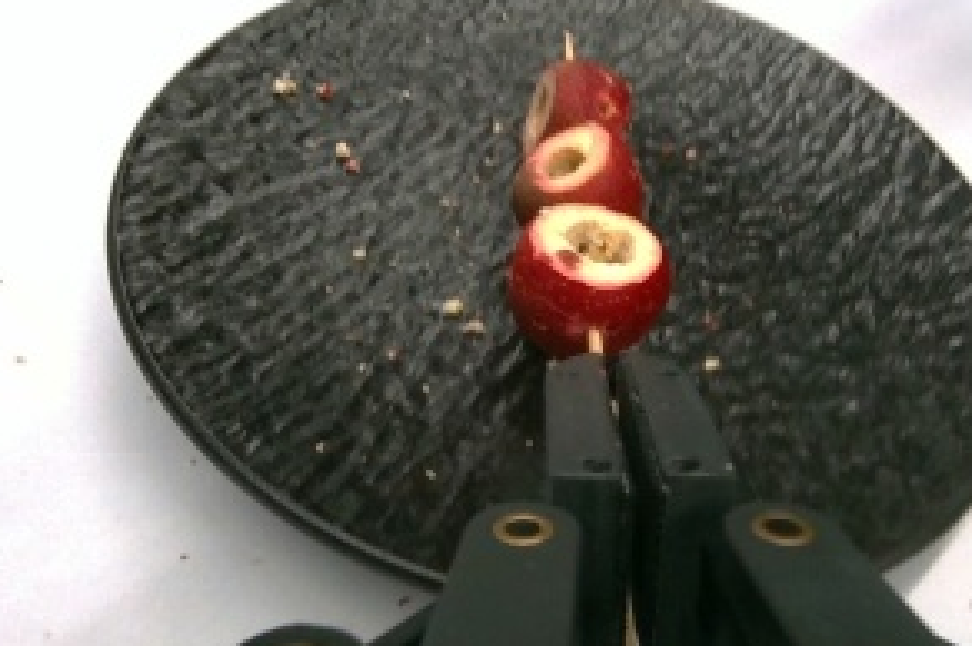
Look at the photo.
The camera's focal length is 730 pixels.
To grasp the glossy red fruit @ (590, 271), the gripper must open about 1.1 in.
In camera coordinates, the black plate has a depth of 5.3 in.
